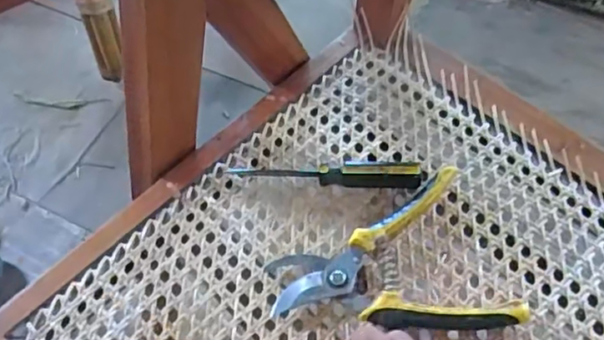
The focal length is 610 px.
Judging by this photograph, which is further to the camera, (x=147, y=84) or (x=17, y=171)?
(x=17, y=171)

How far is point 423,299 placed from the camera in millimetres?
468

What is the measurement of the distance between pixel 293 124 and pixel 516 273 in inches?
9.22

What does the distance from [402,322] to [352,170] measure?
13.4 centimetres

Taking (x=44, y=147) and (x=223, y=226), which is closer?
(x=223, y=226)

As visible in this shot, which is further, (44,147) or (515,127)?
(44,147)

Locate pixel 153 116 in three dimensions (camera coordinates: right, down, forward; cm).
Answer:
(-11.9, -4.3, 49.7)

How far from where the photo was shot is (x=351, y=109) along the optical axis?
569mm

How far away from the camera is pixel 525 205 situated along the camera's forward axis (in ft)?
1.65

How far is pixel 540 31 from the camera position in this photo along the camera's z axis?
117.6 centimetres

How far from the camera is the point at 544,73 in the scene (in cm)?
113.7

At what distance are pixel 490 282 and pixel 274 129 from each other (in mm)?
233

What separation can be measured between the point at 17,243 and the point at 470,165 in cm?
80.4

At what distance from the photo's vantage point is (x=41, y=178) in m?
1.11

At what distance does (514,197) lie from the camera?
506 millimetres

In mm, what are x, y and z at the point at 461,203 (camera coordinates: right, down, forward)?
(134, 28, 505)

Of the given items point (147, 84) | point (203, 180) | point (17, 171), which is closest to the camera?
point (147, 84)

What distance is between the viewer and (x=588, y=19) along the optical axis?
1.21m

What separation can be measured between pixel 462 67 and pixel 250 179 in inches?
8.90

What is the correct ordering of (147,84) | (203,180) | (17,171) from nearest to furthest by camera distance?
(147,84)
(203,180)
(17,171)

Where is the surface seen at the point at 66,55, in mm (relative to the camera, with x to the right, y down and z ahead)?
(-458, -223, 1214)

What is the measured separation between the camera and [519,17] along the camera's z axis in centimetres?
119.5

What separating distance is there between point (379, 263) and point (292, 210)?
8.7 cm
